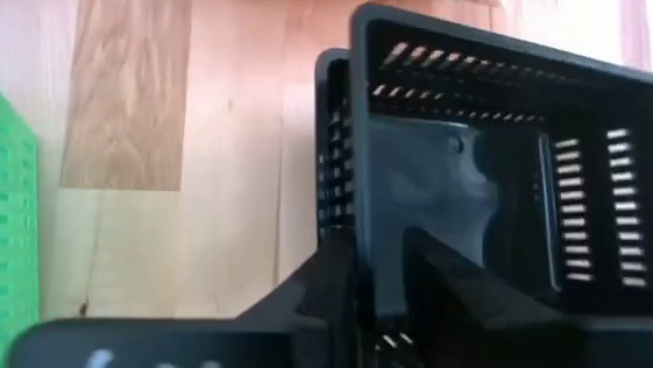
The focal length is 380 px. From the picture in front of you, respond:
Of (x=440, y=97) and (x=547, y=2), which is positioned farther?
(x=547, y=2)

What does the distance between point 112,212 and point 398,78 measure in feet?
0.45

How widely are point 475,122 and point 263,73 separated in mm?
111

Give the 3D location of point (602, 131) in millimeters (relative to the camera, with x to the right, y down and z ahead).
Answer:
(135, -26, 178)

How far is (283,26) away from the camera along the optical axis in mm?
197

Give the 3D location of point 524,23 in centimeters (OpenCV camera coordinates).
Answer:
(12.7, -10.3, 23.5)

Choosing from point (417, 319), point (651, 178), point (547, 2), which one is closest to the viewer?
point (417, 319)

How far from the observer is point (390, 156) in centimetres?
17.2

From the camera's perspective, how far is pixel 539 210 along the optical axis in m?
0.20

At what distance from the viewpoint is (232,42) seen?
191 millimetres

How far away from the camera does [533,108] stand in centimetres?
18.2

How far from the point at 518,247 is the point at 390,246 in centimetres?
7.7

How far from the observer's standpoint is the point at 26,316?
14.0 centimetres

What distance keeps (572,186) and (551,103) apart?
0.153 feet

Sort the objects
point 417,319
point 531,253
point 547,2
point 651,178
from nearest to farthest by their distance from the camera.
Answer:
point 417,319, point 651,178, point 531,253, point 547,2

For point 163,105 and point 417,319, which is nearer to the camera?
point 417,319

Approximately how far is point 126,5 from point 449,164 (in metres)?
0.17

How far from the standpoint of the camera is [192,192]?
17.7 cm

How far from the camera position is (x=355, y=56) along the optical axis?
11.5cm

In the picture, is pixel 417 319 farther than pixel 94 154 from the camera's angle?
No

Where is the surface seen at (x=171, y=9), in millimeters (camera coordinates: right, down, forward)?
(-77, -86, 186)

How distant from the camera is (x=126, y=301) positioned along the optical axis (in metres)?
0.17

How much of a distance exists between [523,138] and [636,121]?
0.05 meters
